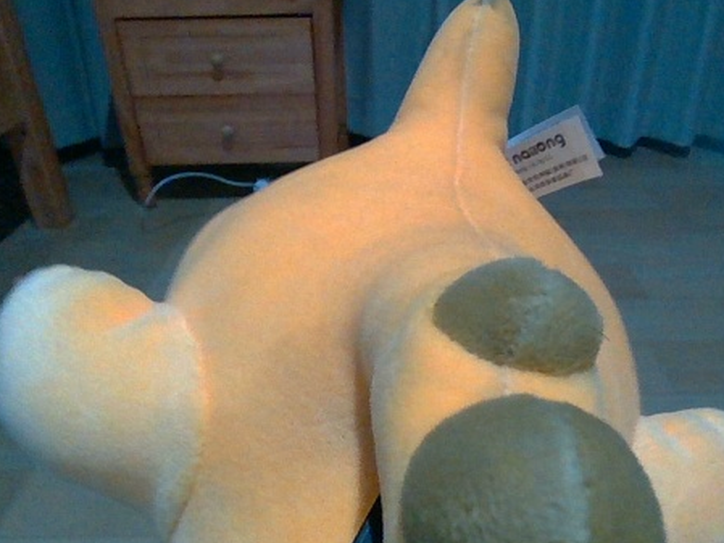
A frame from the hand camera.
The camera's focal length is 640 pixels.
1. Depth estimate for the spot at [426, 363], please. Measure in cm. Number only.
7.2
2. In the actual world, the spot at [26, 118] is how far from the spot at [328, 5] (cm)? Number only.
64.6
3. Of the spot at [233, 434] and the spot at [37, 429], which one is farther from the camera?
spot at [37, 429]
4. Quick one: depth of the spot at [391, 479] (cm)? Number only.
6.8
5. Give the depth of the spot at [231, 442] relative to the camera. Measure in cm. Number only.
12.1
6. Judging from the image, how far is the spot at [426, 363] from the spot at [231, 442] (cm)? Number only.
6.2
